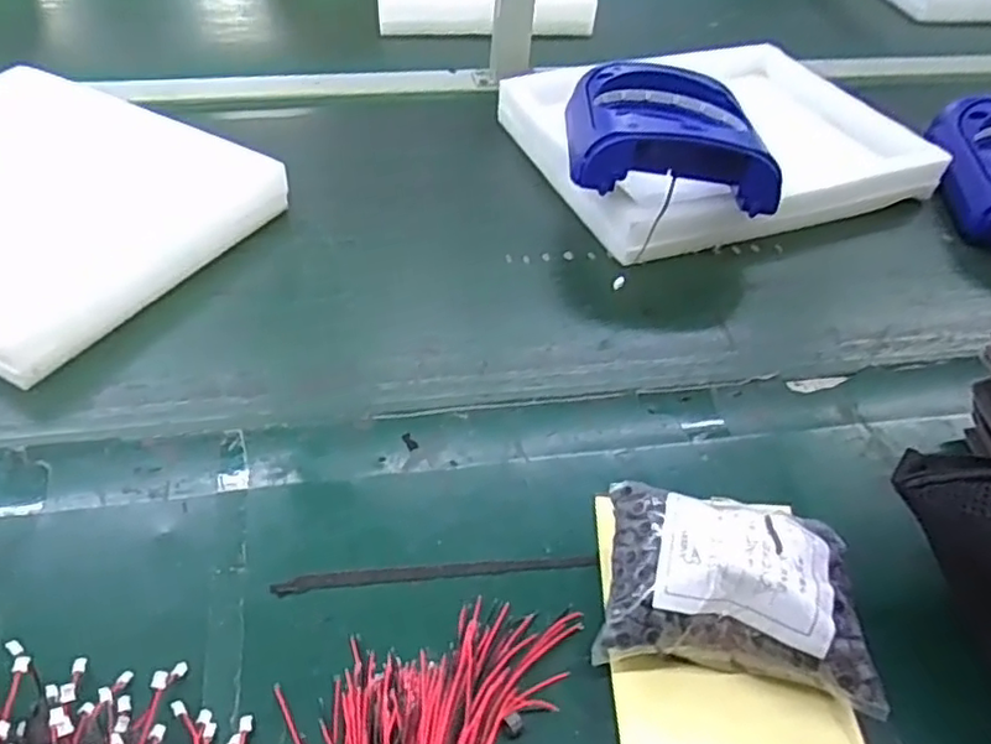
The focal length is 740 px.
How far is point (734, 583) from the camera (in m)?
0.367
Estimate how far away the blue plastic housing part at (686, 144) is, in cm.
64.5
